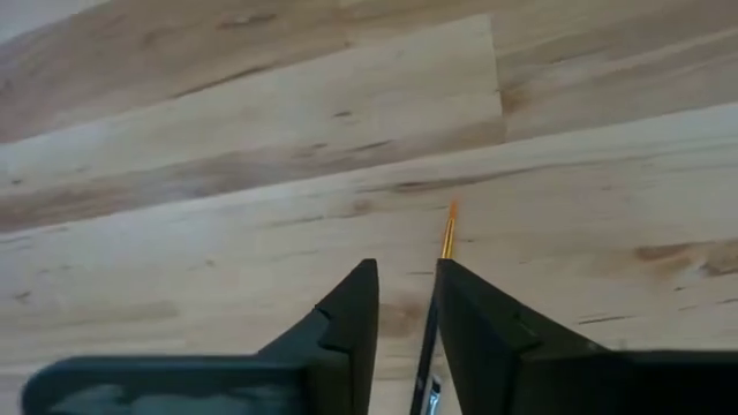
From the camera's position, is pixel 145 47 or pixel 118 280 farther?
pixel 118 280

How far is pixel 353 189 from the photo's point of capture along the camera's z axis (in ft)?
0.484

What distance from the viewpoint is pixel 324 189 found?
5.93 inches

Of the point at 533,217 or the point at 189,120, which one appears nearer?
the point at 533,217

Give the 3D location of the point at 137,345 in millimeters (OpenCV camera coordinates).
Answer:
(-130, 75, 201)

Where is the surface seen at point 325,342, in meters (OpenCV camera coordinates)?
(-0.008, 0.021, 0.059)

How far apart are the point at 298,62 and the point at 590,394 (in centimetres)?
13.6

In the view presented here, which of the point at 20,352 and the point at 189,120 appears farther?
the point at 20,352

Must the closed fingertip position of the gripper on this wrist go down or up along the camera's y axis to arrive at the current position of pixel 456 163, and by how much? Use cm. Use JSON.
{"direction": "up", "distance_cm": 3.5}

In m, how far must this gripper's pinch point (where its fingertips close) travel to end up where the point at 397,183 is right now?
0.043

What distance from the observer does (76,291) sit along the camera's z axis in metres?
0.202

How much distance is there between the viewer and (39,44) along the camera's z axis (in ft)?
0.548

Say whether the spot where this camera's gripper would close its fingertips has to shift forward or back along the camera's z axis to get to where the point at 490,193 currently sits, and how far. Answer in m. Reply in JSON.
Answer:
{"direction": "forward", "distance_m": 0.026}

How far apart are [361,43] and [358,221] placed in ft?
0.219

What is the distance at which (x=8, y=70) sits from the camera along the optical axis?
6.89 inches

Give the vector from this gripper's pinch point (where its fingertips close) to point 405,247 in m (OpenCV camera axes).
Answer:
(0.001, -0.003, 0.039)

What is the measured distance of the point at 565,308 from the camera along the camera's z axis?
13.9cm

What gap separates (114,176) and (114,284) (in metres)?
0.059

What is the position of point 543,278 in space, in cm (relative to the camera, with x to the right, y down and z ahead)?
(6.2, 2.6, 13.8)

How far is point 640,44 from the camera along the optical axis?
11.3cm

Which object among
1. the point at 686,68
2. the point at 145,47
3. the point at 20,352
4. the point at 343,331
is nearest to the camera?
the point at 343,331

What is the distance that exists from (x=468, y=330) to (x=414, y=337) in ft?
0.283

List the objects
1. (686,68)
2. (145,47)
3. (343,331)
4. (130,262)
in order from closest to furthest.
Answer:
1. (343,331)
2. (686,68)
3. (145,47)
4. (130,262)

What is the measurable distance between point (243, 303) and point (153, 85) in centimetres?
10.4

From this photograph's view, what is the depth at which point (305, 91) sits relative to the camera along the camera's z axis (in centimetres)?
14.3

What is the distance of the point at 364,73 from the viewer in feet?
0.444
